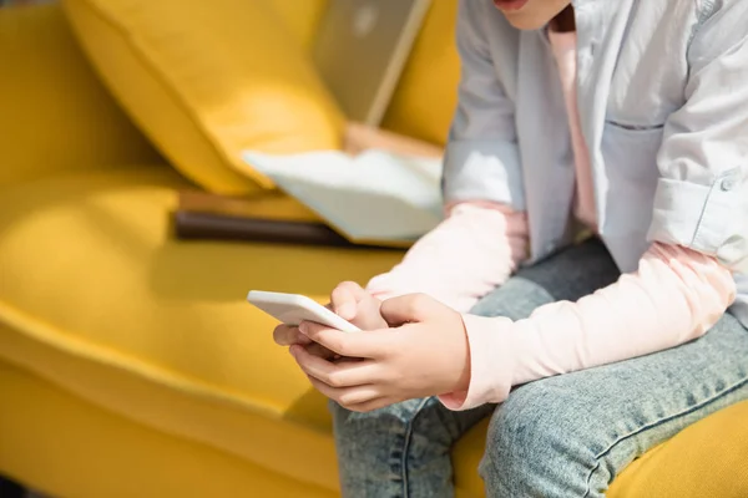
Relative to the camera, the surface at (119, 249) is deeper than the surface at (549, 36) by 1 ft.
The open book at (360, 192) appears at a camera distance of 5 ft.
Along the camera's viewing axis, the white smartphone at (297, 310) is 4 ft out.
